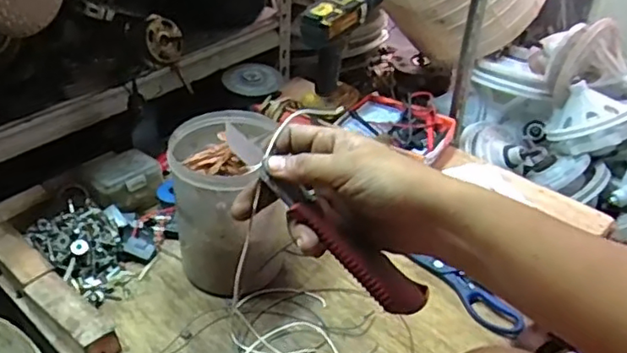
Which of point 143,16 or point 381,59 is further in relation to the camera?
point 381,59

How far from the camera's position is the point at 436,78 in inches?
51.82

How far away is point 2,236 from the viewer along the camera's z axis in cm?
73.9

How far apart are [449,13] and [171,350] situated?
2.421ft

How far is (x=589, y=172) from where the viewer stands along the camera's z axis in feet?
3.450

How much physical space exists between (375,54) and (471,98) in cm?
25.1

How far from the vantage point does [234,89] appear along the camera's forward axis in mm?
951

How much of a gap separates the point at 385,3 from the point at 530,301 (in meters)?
0.832

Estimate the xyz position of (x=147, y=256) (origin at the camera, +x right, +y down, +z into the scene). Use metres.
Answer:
(-0.211, 0.101, 0.763)

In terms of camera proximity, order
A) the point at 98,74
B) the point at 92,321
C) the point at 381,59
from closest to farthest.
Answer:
the point at 92,321 < the point at 98,74 < the point at 381,59

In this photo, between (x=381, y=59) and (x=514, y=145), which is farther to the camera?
(x=381, y=59)

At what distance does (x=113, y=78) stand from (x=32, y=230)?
29.2cm

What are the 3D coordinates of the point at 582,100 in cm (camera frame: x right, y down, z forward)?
(45.1, -13.0, 106.0)

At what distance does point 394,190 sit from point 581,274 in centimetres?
10.9

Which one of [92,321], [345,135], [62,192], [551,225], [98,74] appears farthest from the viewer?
[98,74]

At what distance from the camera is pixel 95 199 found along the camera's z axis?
81.1 cm

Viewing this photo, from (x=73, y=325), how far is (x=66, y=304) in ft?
0.096

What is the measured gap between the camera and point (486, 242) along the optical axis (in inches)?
14.15

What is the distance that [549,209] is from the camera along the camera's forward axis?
90.4 cm

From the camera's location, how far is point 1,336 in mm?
617

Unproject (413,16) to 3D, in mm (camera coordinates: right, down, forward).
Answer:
(178, -289, 1110)

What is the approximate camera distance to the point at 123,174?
80.7 centimetres

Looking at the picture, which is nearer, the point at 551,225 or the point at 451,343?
the point at 551,225
